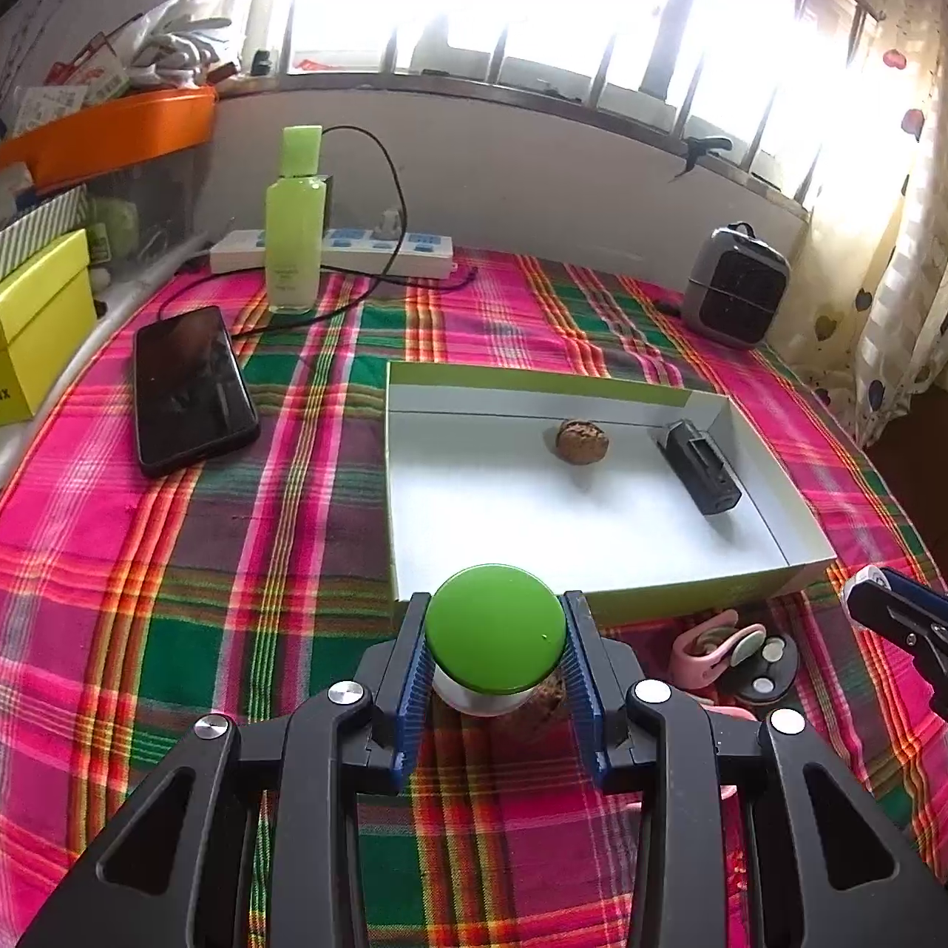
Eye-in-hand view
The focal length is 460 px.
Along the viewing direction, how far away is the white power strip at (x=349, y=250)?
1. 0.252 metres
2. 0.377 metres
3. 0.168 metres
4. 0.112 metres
2.

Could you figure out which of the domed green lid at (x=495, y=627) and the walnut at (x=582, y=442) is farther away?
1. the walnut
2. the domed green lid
1.

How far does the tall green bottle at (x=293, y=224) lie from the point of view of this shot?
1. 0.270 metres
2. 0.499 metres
1.

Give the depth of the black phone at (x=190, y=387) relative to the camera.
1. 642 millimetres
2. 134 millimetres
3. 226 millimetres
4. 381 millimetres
3.

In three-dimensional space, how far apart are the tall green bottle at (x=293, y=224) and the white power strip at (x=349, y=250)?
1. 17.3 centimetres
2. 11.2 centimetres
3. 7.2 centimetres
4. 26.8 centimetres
2.

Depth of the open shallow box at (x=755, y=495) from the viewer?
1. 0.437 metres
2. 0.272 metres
2.

